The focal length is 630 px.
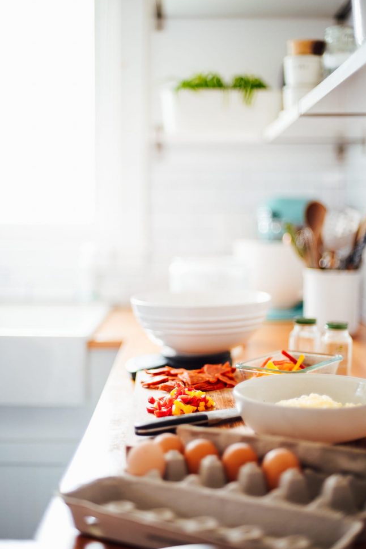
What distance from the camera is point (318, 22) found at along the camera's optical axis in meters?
2.37

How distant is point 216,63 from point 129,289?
36.6 inches

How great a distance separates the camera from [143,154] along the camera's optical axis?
242 centimetres

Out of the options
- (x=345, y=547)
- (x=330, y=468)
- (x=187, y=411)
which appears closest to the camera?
(x=345, y=547)

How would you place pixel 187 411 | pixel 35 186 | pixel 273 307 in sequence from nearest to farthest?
pixel 187 411, pixel 273 307, pixel 35 186

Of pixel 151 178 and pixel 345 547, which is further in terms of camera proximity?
pixel 151 178

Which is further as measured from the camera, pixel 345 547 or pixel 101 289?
pixel 101 289

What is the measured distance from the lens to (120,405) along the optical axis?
1192 millimetres

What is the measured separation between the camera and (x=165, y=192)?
2442 mm

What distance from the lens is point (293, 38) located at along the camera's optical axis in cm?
240

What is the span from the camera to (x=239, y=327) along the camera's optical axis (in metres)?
1.41

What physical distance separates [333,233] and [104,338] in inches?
29.6

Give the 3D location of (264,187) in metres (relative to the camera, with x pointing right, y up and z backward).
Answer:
(0.32, 0.33, -2.44)

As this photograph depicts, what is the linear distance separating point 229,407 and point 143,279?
1.37m

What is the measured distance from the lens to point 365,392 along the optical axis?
1.00m

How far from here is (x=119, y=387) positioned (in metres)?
1.33

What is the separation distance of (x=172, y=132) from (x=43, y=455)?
3.88ft

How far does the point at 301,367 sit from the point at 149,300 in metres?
0.50

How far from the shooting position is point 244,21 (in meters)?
2.40

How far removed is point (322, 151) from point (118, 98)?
0.80 metres

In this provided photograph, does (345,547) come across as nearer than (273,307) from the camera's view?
Yes

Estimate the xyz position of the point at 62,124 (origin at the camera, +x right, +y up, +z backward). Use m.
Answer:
(-0.48, 0.59, -2.51)

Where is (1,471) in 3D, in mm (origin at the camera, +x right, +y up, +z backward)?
(-597, -646, -2083)
